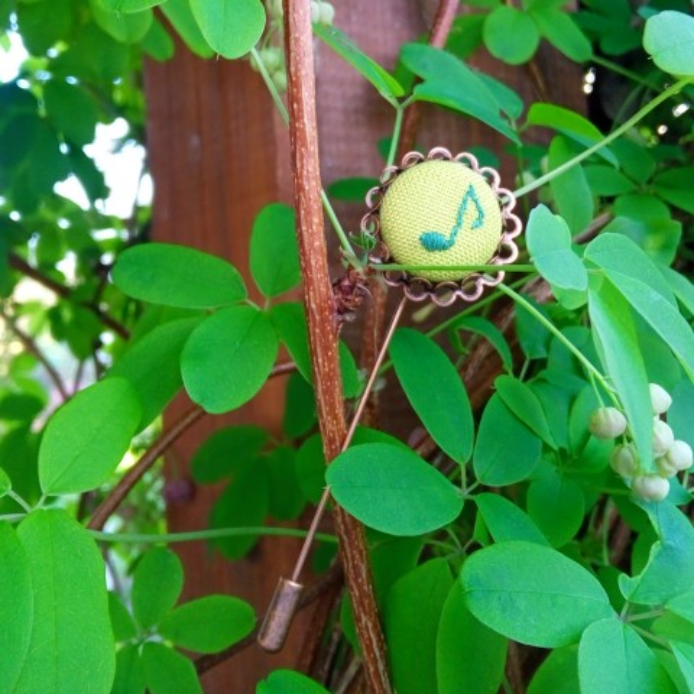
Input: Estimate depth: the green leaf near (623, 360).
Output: About 20.8 centimetres.
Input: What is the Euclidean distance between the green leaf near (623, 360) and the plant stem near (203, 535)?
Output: About 9.6 centimetres.
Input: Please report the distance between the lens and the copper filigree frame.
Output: About 23.7 centimetres.
